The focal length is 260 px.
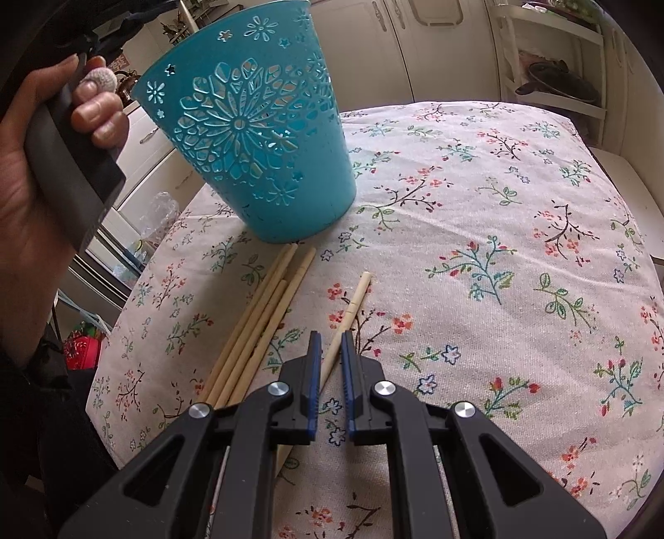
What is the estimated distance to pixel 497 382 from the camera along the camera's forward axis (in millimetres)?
90

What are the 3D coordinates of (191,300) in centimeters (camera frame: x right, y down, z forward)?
(-12.2, 1.9, 19.7)

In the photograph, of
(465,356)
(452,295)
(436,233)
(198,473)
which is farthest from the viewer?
(436,233)

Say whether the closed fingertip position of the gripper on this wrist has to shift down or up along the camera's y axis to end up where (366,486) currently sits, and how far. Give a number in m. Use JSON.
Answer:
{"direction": "down", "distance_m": 0.055}

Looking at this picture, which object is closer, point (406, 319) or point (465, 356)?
point (465, 356)

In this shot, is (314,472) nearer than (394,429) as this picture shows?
No

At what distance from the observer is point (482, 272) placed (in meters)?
0.125

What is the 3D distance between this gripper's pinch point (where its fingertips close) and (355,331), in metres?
0.015

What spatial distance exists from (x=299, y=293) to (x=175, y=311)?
0.126 metres

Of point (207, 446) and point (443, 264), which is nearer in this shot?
point (207, 446)

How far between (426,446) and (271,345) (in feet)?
0.366

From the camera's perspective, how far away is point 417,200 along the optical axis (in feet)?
0.576

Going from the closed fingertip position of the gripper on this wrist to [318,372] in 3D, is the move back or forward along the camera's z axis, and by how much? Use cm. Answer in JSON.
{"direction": "back", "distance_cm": 3.4}

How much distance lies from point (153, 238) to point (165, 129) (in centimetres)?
94.5

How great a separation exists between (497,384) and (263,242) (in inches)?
7.58

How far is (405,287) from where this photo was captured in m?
0.139

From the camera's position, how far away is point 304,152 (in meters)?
0.141

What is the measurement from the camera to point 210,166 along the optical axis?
13.4 centimetres

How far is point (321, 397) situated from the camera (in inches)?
4.61

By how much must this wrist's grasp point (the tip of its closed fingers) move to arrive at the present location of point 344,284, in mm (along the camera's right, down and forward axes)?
(6, -33, 25)

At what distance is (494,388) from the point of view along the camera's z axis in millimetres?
89

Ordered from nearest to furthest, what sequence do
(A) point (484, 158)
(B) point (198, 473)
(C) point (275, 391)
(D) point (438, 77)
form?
(B) point (198, 473)
(C) point (275, 391)
(A) point (484, 158)
(D) point (438, 77)

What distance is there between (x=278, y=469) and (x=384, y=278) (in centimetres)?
12.1

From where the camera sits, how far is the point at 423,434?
0.185 ft

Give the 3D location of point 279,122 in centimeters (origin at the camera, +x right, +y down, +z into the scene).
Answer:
(-2.9, -8.5, 11.9)

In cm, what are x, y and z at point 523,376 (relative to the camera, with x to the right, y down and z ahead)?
(8.7, 4.5, 8.6)
